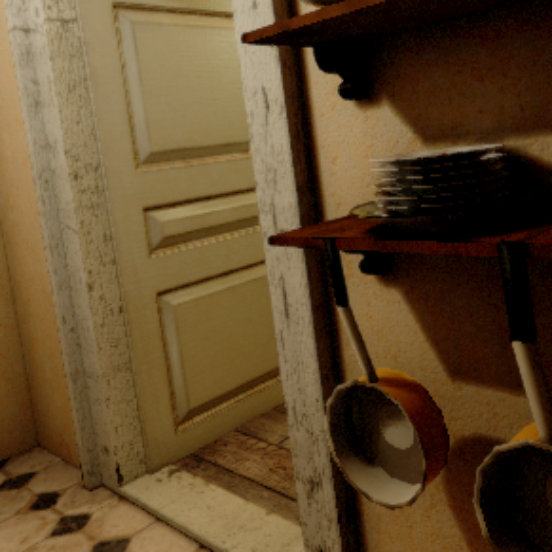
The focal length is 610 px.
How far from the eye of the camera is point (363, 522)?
1.64m

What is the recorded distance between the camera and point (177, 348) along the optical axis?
2791mm

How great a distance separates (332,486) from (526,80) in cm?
109

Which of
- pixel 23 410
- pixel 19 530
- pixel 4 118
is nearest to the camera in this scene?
pixel 19 530

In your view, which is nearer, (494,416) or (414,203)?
(414,203)

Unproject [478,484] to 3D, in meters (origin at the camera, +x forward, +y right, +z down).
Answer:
(1.03, 0.34, 0.34)

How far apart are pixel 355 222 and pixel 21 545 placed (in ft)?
6.46

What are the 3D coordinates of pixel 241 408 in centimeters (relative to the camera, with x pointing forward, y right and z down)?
(305, -14, 61)

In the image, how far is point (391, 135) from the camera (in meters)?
1.26

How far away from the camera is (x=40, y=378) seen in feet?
10.3

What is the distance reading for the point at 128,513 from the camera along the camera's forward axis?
257cm

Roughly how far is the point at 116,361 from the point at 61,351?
0.81 feet

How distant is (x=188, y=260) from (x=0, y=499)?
124cm

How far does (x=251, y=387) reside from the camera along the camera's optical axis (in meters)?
3.10

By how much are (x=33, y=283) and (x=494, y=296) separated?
91.8 inches

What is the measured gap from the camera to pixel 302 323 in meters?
1.53

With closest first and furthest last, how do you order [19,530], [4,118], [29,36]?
1. [29,36]
2. [19,530]
3. [4,118]

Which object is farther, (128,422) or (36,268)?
(36,268)

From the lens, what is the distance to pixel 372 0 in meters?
0.88

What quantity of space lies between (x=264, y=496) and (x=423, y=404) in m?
1.51

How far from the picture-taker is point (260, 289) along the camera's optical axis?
10.1 feet

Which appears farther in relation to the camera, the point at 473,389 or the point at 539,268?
the point at 473,389

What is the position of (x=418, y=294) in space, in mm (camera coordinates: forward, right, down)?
(1316, 317, 36)
